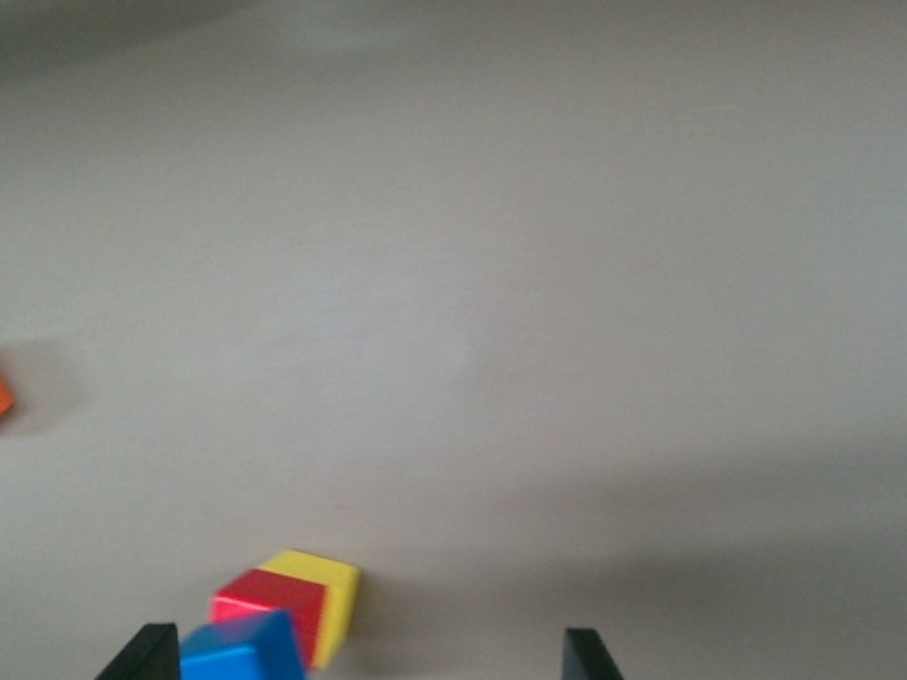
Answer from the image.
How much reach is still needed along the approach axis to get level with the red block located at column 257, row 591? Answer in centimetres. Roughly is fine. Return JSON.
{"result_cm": 17}

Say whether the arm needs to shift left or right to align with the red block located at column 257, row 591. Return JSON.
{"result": "left"}

